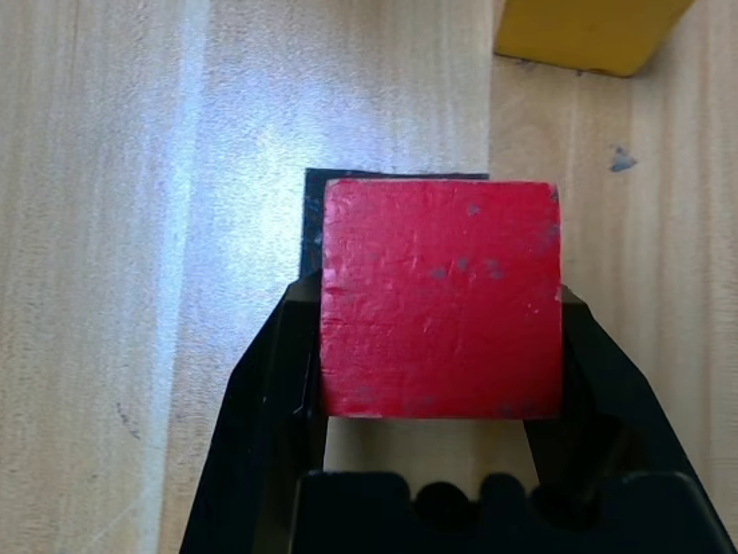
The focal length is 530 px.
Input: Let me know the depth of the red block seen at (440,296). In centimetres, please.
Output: Approx. 8.9 centimetres
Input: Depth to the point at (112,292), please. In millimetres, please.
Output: Approx. 143 millimetres
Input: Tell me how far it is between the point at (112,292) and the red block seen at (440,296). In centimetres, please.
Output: Approx. 9.7 centimetres
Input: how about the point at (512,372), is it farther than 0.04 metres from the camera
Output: Yes
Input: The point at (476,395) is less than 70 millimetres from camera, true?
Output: No
